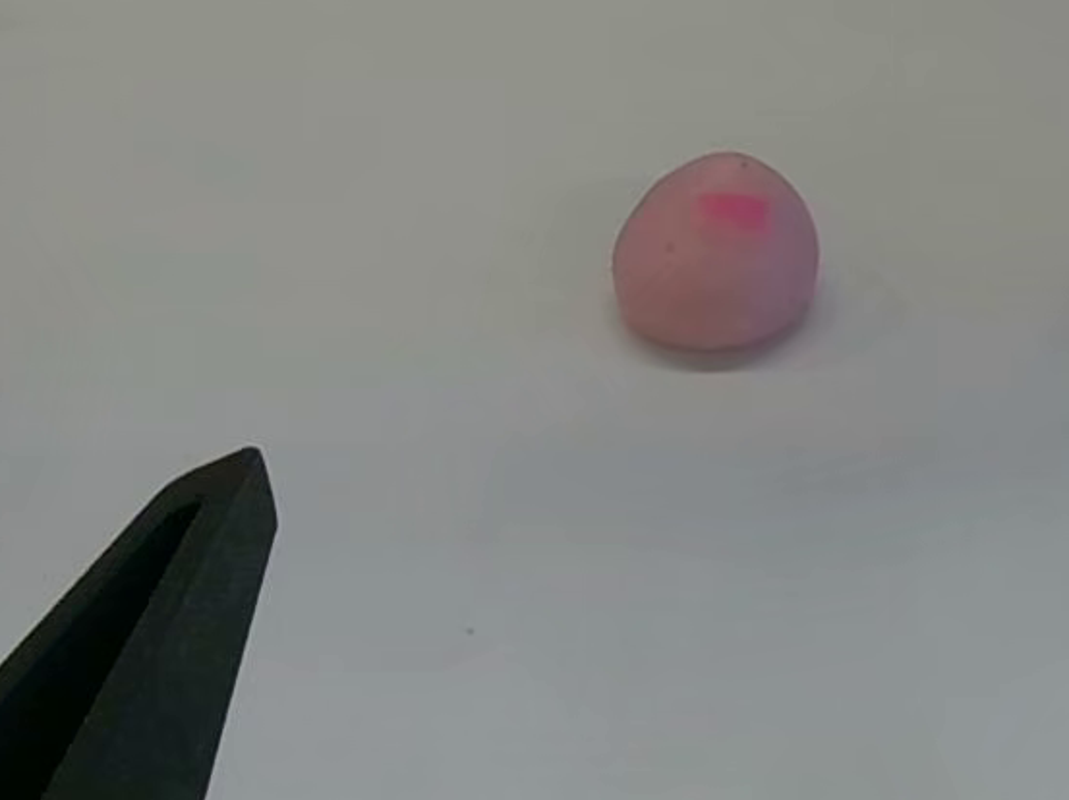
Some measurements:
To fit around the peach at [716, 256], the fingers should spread 6.2 centimetres.
